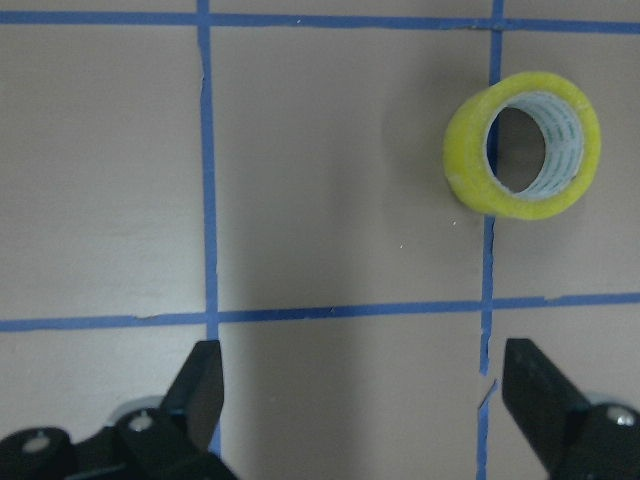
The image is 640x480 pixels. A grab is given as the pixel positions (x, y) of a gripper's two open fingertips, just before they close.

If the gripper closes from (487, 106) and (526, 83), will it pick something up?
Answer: No

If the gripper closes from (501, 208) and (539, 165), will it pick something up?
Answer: No

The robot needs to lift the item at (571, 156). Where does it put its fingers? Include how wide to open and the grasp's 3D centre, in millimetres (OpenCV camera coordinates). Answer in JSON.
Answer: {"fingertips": [[511, 224], [518, 184]], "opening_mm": 33, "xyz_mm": [154, -28, 387]}

